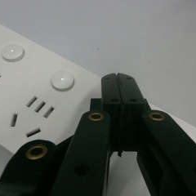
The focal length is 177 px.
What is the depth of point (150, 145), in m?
0.068
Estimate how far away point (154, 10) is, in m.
0.214
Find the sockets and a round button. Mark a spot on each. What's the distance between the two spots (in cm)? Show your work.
Sockets: at (37, 114), depth ≈ 10.2 cm
Round button: at (62, 80), depth ≈ 11.3 cm
Gap in the image plane ≈ 2.4 cm
Depth gap = 11.3 - 10.2 = 1.1 cm
Total distance = sqrt(gap in the image plane^2 + depth gap^2) = sqrt(2.4^2 + 1.1^2) = 2.6 cm
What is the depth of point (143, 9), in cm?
21.4
